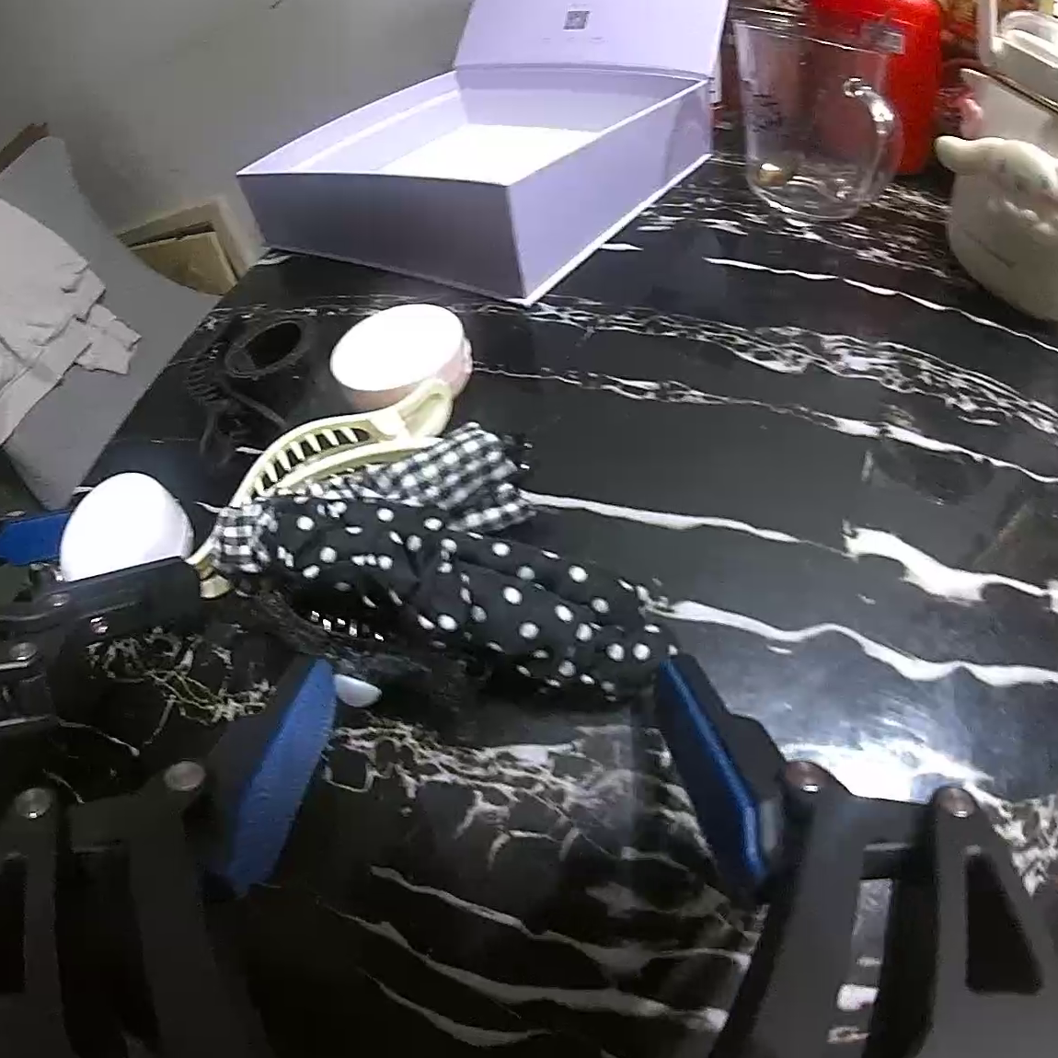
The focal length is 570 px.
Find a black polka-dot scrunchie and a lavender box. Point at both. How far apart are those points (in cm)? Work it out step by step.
Black polka-dot scrunchie: at (556, 620), depth ≈ 11.7 cm
Lavender box: at (541, 88), depth ≈ 34.2 cm
Offset in the image plane ≈ 34.5 cm
Depth offset = 34.2 - 11.7 = 22.5 cm
Straight-line distance = √(offset in the image plane² + depth offset²) = √(34.5² + 22.5²) = 41.2 cm
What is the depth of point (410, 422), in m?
0.18
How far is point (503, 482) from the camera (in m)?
0.15
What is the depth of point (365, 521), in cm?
12.4
